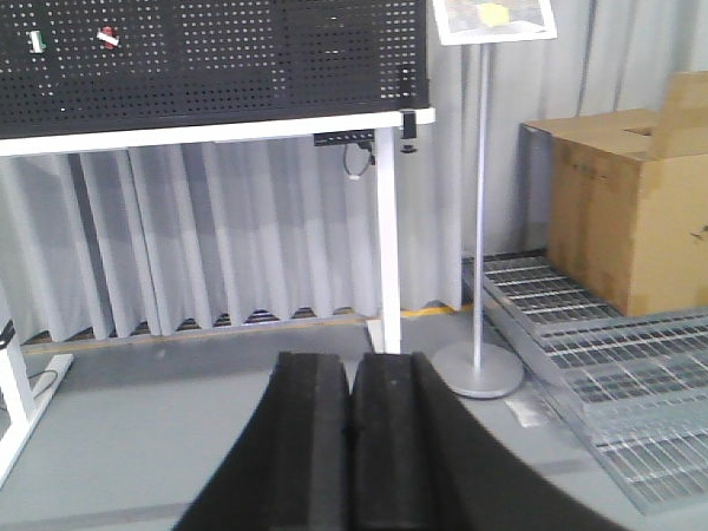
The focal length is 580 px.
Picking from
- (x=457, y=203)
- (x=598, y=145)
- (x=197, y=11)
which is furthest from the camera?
(x=457, y=203)

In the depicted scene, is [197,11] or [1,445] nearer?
[197,11]

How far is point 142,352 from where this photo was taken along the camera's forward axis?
6.647 ft

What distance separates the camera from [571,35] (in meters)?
2.00

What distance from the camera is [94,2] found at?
3.573 ft

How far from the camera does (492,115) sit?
6.758ft

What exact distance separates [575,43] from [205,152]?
1.31 metres

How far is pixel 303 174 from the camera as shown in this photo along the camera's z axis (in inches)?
75.88

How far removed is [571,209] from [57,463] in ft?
5.31

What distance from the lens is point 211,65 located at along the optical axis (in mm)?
1155

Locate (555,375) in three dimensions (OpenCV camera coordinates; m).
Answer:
(0.524, 0.287, 1.548)

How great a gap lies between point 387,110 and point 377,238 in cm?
83.9

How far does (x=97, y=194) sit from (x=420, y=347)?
3.795 ft

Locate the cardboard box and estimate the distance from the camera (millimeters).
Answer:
(636, 212), 1513 millimeters

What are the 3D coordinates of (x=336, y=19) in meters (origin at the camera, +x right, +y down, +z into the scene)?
(-0.034, -0.493, 1.154)

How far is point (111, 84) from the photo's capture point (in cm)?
114.0

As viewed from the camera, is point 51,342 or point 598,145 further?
point 51,342

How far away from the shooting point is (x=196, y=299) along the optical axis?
80.21 inches
